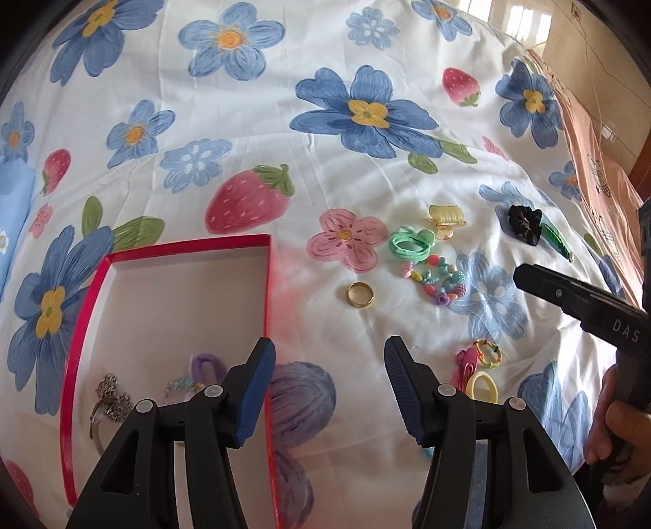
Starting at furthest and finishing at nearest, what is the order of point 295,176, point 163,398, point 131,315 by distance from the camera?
point 295,176, point 131,315, point 163,398

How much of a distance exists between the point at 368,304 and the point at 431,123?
0.42 meters

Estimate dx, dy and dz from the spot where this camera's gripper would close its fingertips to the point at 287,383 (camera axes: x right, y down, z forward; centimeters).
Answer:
(-3.1, 4.2, 4.2)

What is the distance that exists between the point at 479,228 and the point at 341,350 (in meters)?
0.23

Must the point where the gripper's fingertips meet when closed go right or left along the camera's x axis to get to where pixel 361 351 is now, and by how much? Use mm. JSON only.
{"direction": "right", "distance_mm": 25}

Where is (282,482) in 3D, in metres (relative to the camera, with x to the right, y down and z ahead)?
(-0.033, 0.140, 0.128)

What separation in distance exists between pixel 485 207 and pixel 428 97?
12.87 inches

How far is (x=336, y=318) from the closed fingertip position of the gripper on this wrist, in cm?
7.5

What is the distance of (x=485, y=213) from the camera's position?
287mm

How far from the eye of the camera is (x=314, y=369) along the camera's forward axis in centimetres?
17.9

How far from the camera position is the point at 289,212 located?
0.886 feet

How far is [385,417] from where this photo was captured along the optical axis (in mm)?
158

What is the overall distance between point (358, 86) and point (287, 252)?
386 millimetres

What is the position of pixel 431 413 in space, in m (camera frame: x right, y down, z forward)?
(0.033, 0.043, 0.068)

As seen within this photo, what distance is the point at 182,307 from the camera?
204 mm

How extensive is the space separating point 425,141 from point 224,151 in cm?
33.8

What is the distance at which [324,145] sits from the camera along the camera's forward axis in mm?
335

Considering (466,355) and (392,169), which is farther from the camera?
(392,169)

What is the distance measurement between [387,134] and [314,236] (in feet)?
0.88

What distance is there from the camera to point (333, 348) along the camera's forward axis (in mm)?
190

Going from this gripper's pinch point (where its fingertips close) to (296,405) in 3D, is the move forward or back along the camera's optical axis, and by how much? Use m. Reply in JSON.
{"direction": "forward", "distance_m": 0.031}

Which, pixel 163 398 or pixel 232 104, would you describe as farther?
pixel 232 104

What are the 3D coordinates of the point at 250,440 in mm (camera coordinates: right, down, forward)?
(-56, 114, 144)

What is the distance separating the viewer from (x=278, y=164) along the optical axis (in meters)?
0.31

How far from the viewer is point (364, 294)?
0.22 metres

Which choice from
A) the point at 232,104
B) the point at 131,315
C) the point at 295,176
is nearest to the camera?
the point at 131,315
